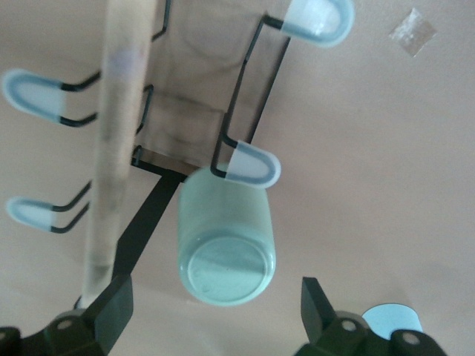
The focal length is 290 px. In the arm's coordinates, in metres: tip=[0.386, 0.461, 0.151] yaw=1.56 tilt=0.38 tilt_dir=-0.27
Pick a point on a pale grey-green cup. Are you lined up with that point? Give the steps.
Pale grey-green cup: pixel (226, 245)
Going straight down, the gripper lands at: (222, 273)
Offset right in the picture ≈ 0.003 m
Offset up in the picture ≈ 0.018 m
Picture right, in the arm's axes = (cos(yaw), sin(yaw)) = (cos(1.56), sin(1.56)) = (0.011, 1.000)
Picture up, in the arm's axes = (-sin(yaw), cos(yaw)) = (-1.000, 0.011)
Move = offset right × picture right + offset up × picture up = 0.003 × (0.011, 1.000) + 0.018 × (-1.000, 0.011) = (-0.018, 0.003) m
New position = tip + move = (0.386, 0.461) + (-0.018, 0.003) = (0.368, 0.464) m
Length of the move = √((-0.018)² + 0.003²) = 0.018 m
Lined up (within 0.02 m)? 0.018 < 0.02, so yes
